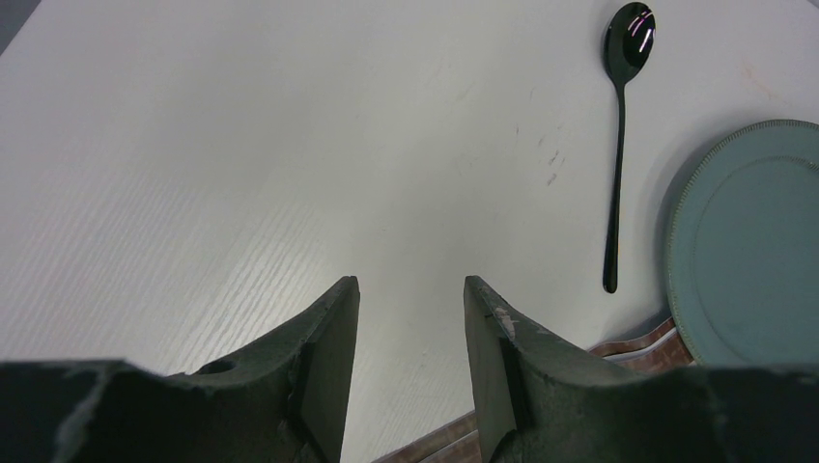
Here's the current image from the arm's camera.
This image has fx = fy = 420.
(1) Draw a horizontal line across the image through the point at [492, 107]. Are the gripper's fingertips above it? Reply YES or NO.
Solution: NO
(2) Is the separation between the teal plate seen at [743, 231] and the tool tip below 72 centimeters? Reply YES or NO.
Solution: YES
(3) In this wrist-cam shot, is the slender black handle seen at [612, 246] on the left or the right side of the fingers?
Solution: right
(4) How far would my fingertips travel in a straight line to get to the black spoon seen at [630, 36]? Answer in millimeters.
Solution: 268 millimeters
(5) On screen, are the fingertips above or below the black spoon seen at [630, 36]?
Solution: below
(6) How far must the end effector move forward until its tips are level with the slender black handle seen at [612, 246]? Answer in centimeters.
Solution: 10.5 centimeters
